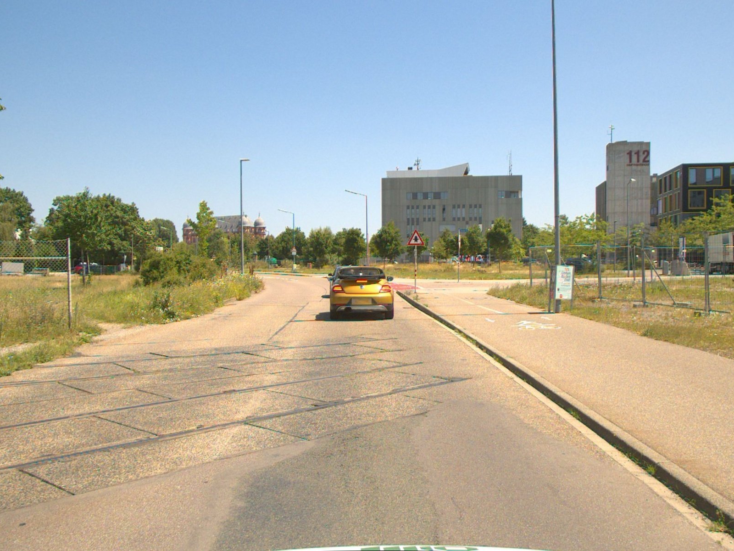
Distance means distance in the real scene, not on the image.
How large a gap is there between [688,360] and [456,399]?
4170mm

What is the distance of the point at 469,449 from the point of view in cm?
610

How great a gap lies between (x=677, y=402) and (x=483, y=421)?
83.1 inches

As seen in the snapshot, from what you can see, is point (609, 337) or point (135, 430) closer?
point (135, 430)

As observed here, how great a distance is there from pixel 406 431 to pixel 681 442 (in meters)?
2.37

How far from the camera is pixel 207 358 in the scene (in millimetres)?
12325

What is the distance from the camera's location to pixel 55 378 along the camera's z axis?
401 inches

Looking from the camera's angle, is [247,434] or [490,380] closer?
[247,434]

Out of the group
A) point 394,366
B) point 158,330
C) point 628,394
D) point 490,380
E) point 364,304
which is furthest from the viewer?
point 364,304

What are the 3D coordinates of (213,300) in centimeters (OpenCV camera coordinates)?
(-584, 92, 2829)

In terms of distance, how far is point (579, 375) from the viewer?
944 centimetres

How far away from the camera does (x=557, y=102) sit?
788 inches

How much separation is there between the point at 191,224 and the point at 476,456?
46198 millimetres

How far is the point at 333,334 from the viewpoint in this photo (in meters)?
16.2

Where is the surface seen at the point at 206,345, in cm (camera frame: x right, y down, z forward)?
(-312, 130, 1448)

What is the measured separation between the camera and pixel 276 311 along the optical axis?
1002 inches

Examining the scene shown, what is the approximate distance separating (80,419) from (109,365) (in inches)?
162

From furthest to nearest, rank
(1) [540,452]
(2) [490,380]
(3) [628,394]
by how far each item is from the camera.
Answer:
(2) [490,380]
(3) [628,394]
(1) [540,452]

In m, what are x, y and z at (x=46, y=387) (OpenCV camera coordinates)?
(-4.17, 1.38, 9.72)

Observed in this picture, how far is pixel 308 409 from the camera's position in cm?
819

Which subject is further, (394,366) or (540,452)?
(394,366)

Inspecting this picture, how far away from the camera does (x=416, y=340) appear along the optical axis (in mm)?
14817

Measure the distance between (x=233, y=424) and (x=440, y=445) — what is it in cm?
222
